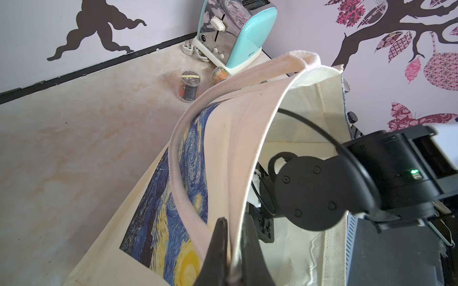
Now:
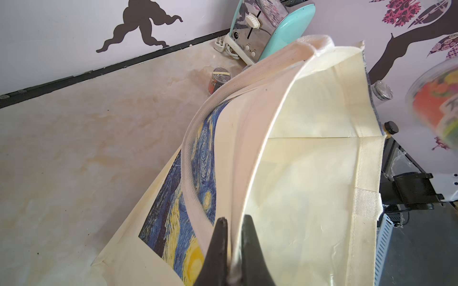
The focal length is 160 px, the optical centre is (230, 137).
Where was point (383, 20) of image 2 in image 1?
[337, 21]
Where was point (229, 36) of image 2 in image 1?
[197, 39]
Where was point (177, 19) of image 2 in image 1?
[140, 23]
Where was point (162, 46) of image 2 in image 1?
[126, 52]
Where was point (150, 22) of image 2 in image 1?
[109, 27]
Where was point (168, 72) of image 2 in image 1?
[134, 78]
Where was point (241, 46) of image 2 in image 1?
[210, 48]
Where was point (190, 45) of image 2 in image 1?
[157, 49]
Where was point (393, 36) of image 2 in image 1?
[346, 36]
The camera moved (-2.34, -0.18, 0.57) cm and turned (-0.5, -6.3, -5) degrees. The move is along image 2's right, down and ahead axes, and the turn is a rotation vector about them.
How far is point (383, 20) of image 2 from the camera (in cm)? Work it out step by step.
Match in image 1: (337, 21)
Lens distortion: small, but non-square pixels can throw off triangulation
Depth by eye ≈ 53.0 cm
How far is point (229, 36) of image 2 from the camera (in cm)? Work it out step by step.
Match in image 1: (197, 39)
Lens distortion: small, but non-square pixels can throw off triangulation
Depth by eye ≈ 54.0 cm
